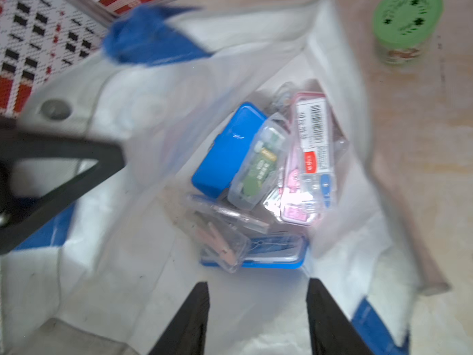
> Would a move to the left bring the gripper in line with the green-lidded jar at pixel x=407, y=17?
No.
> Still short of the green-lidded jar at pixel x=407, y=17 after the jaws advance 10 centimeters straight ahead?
Yes.
